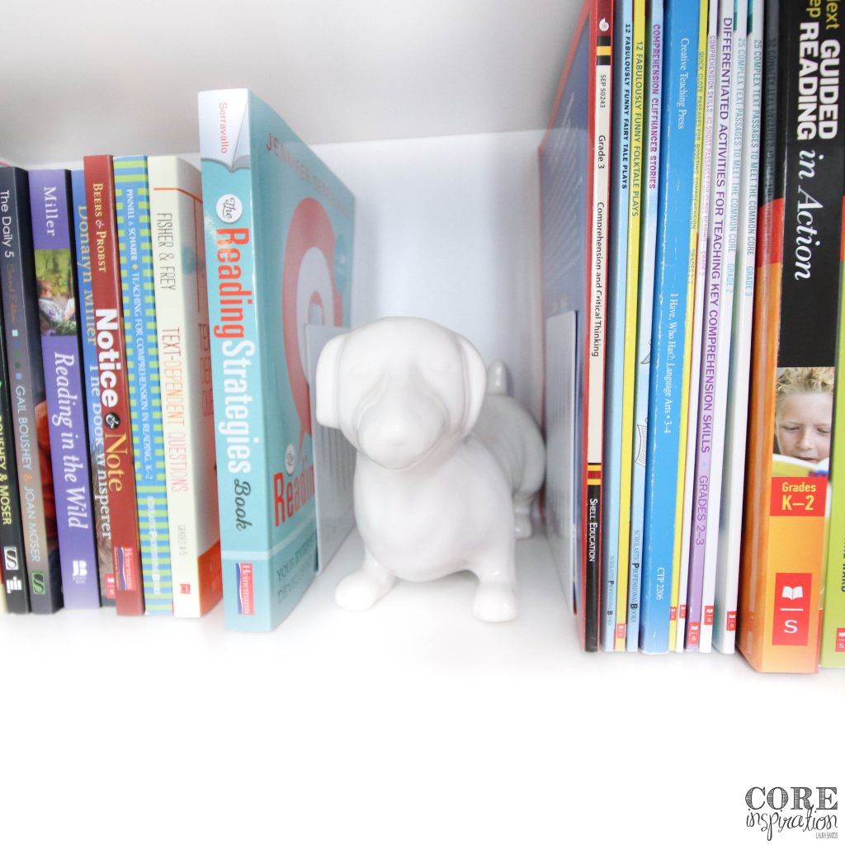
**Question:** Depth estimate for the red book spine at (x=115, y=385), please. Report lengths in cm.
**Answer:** 42.9

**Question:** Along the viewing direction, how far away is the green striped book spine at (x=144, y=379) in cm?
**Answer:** 42.8

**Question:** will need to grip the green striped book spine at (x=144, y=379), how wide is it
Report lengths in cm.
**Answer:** 1.5

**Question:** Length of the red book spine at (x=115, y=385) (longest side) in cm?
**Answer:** 23.1

